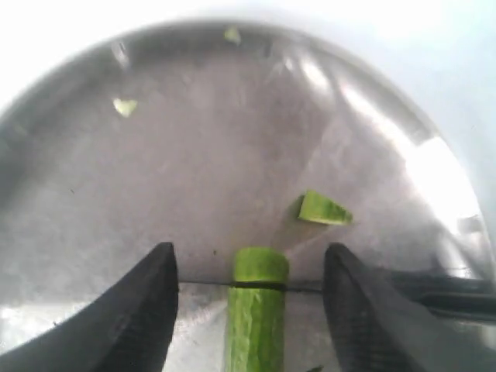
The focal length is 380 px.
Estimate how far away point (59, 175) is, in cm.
17.9
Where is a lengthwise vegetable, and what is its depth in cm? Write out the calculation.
Pixel: (256, 318)
Edges: (228, 308), (283, 311)
Span in pixels = √((283 − 228)² + (311 − 308)²) = 55 px
Physical span ≈ 2.4 cm
Distance from the camera = focal length × physical span / span in pixels = 380 × 2.4 / 55 = 16.6 cm
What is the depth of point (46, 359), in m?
0.06
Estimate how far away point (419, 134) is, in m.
0.20
